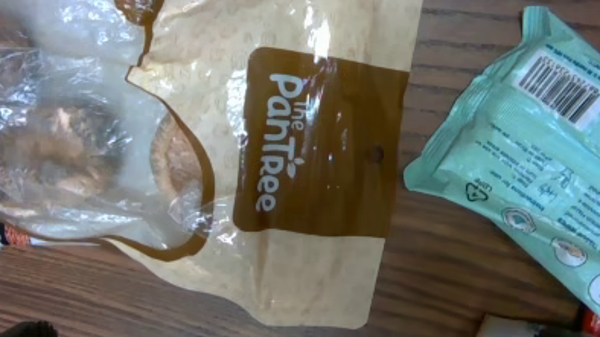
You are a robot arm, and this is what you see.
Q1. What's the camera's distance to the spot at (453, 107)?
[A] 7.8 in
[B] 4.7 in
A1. [A]

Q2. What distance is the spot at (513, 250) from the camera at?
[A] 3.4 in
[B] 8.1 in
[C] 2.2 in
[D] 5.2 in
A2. [B]

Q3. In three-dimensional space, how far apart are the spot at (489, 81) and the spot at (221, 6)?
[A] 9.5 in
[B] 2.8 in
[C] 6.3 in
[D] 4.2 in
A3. [D]

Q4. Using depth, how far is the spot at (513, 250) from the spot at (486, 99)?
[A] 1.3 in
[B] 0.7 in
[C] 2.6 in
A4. [C]

